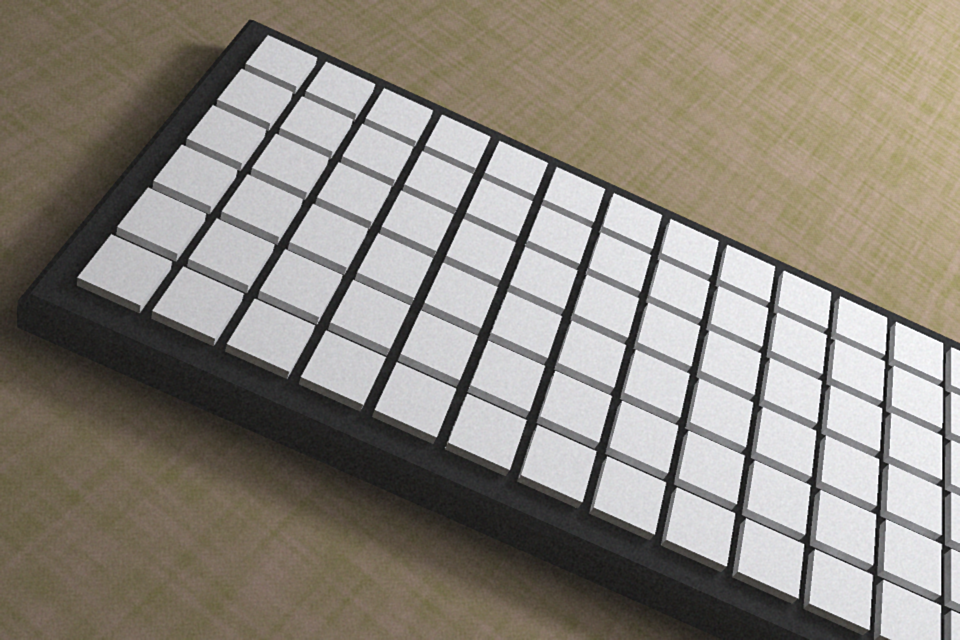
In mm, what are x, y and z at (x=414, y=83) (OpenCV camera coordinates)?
(-22, -78, 382)

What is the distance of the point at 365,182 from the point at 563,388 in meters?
0.080

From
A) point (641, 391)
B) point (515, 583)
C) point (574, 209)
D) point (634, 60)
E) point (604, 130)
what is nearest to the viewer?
point (515, 583)

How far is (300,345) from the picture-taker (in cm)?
28.0

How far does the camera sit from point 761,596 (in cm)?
28.0

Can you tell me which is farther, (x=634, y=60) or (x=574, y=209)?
(x=634, y=60)

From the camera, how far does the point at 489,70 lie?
0.399 m

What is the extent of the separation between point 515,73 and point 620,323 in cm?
12.4

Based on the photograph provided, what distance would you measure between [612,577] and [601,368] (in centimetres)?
5.6

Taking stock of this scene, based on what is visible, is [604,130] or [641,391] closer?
[641,391]

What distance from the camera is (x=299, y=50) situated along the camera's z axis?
34.8 centimetres

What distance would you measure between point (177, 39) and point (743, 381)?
0.200 meters

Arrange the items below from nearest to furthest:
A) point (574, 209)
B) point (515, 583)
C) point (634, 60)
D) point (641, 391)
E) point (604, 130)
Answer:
point (515, 583) → point (641, 391) → point (574, 209) → point (604, 130) → point (634, 60)

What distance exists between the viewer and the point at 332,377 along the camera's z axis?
277 millimetres

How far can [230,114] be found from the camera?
0.322 meters

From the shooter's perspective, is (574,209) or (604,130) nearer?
(574,209)

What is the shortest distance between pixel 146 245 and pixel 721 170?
0.678ft

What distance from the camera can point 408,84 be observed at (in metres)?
0.381

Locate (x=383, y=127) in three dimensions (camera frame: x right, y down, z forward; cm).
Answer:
(-2.8, -5.6, 33.9)

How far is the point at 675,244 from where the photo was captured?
1.135 ft

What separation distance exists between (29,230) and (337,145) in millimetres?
85

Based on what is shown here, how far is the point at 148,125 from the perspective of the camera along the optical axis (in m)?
0.333

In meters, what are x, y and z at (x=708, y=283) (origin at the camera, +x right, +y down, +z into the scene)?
(0.067, -0.011, 0.340)
